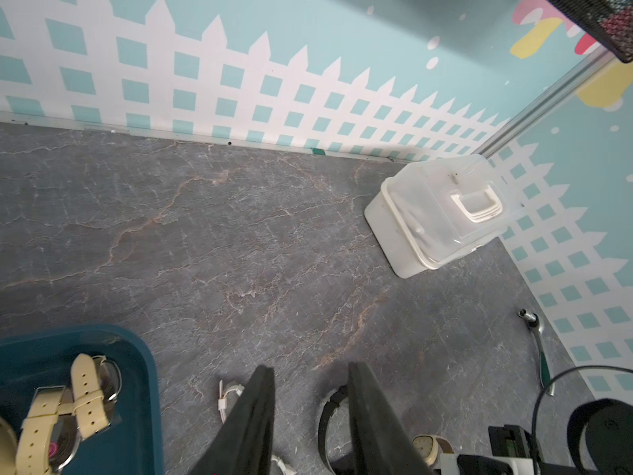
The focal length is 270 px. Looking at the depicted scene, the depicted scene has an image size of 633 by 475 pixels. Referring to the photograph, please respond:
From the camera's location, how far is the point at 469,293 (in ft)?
1.78

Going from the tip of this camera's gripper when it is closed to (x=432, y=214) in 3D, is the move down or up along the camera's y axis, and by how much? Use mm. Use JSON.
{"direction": "up", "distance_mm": 80}

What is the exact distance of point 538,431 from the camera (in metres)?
0.46

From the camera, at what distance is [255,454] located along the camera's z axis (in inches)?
2.67

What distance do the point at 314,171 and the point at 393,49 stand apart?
22.2 cm

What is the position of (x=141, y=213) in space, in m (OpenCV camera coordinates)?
(-0.216, -0.028, 0.318)

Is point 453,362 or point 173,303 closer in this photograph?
point 173,303

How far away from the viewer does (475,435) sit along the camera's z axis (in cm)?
39.7

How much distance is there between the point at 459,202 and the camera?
0.42m

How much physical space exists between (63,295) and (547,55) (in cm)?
87.7

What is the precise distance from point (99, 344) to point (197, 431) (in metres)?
0.12

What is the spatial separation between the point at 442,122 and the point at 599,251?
1.466 ft

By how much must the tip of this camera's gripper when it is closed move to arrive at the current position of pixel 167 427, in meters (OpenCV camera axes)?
(-0.135, 0.117, 0.149)

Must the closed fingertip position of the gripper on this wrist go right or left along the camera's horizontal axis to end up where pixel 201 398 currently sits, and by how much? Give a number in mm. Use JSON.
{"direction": "left", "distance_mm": 113}

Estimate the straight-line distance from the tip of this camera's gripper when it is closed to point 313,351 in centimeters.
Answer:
26.0

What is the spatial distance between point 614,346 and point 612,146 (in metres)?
0.41

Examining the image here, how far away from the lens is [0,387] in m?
0.21

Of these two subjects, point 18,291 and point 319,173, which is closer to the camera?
point 18,291

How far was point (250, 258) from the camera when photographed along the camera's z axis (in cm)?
35.7

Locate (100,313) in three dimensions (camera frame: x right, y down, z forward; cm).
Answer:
(-21.5, 7.0, 25.8)

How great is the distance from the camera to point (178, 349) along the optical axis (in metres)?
0.28

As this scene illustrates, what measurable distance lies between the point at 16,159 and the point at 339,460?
47.6 cm

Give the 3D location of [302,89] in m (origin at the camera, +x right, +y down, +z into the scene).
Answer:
(-0.024, -0.229, 0.430)

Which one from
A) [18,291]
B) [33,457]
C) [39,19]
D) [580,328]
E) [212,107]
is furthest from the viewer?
[580,328]

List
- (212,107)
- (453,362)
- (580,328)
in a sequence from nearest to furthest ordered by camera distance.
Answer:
(212,107)
(453,362)
(580,328)

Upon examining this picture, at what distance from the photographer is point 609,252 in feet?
2.01

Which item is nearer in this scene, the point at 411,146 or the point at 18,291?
the point at 18,291
